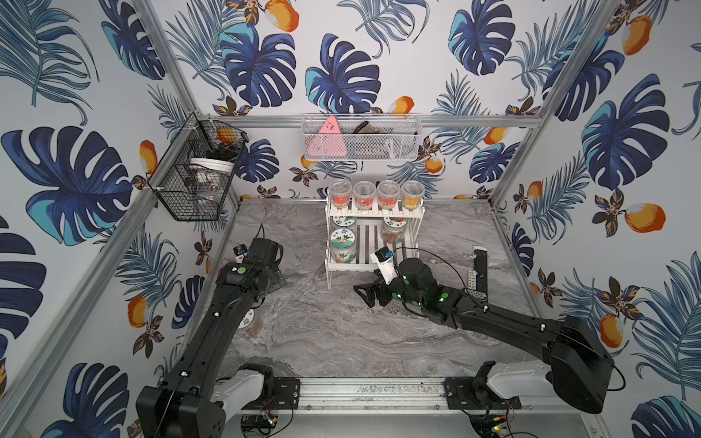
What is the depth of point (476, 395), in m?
0.675
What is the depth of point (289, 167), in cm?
115.3
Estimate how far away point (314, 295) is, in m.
0.953
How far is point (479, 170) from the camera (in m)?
1.159
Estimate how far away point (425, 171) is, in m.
1.158
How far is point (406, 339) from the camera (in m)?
0.862
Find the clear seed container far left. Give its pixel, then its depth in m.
(340, 190), 0.796 m
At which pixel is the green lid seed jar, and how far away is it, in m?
(338, 222), 0.880 m
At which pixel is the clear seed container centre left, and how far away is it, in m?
(364, 192), 0.792 m
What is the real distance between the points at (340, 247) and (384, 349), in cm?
34.4
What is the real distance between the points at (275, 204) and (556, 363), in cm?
109.6
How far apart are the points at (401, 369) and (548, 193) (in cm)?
76.7
